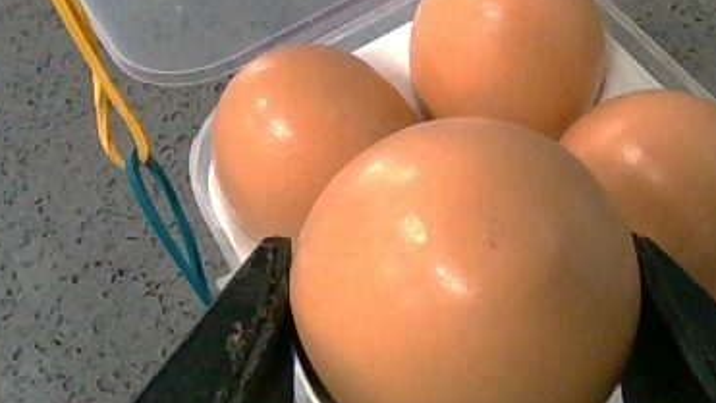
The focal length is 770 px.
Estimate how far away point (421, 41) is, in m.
0.160
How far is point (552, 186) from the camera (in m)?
0.081
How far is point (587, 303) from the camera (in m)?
0.077
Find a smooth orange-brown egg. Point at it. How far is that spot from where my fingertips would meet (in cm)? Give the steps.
Where the fingertips would meet: pixel (436, 264), depth ~ 10.0 cm
Smooth orange-brown egg: pixel (466, 276), depth ~ 7.5 cm
Ahead = object depth - fingertip depth = 7.5 - 10.0 = -2.5 cm
Right of the fingertips ~ 0.1 cm
Down from the fingertips ~ -0.4 cm
Total distance = sqrt(ahead**2 + right**2 + down**2) = sqrt((-2.5)**2 + 0.1**2 + (-0.4)**2) = 2.5 cm
